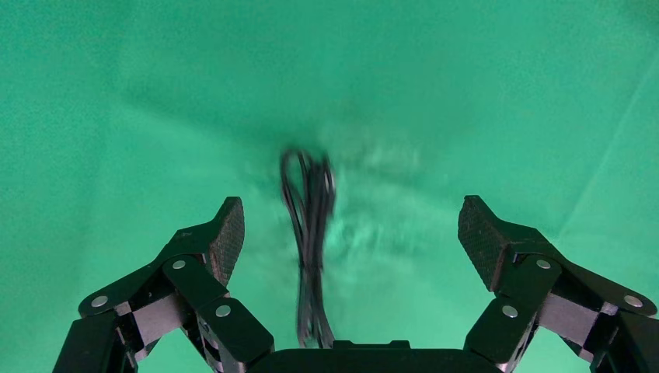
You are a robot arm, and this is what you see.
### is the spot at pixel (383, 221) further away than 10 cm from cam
yes

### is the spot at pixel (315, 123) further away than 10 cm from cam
yes

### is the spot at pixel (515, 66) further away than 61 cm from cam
no

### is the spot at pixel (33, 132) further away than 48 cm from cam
no

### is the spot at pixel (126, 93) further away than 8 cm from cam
yes

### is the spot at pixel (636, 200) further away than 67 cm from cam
no

